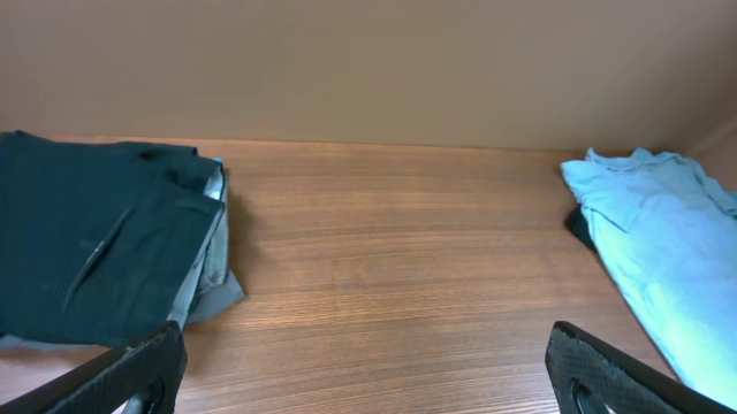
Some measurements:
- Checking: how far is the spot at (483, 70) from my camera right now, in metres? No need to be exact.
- Looks like 0.66 metres.
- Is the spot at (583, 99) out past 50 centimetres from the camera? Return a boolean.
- True
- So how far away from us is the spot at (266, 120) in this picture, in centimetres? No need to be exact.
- I'd say 68 centimetres.
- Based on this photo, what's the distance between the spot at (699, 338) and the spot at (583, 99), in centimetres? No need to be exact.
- approx 47 centimetres
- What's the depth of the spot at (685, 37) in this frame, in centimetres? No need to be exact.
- About 67 centimetres.
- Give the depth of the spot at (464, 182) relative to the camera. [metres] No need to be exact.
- Around 0.74 metres.
